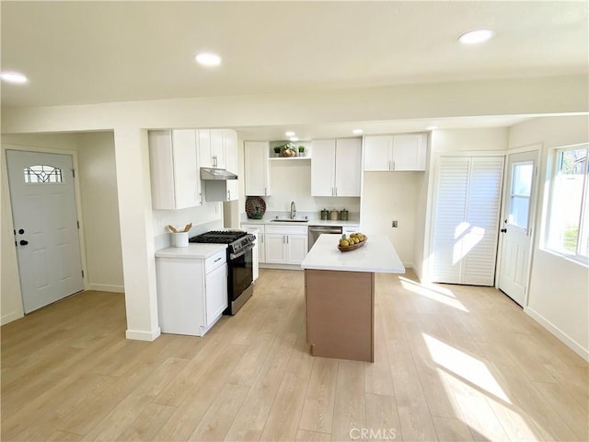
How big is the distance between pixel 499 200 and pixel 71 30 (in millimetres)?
5061

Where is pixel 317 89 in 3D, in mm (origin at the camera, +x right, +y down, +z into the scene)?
(186, -1081, 2496)

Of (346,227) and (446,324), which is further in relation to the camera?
(346,227)

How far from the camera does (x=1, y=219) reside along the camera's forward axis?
11.3 feet

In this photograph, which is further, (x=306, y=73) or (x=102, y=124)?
(x=102, y=124)

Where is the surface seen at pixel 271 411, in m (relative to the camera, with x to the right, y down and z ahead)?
(-0.16, 1.35, 2.15)

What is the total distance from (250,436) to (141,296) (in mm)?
1837

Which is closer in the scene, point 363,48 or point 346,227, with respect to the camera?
point 363,48

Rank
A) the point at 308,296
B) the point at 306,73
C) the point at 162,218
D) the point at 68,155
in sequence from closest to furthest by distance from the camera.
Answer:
the point at 306,73, the point at 308,296, the point at 162,218, the point at 68,155

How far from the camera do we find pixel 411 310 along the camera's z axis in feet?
12.4

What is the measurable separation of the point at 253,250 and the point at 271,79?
2.89 meters

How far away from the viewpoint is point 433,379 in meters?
2.48

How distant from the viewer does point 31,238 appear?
3768 mm

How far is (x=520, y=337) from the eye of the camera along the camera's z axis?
3.14 metres

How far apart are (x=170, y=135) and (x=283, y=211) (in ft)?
10.4

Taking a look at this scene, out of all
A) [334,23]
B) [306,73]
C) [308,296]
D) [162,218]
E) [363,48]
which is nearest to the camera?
[334,23]

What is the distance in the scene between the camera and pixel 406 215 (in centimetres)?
545

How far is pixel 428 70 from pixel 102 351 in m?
3.70

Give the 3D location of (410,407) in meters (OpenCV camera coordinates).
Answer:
(0.84, 1.34, 2.17)

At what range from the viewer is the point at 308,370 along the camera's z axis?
261 cm

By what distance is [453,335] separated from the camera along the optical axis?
10.4 feet

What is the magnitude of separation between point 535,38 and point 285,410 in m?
2.73

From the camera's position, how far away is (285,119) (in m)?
2.61
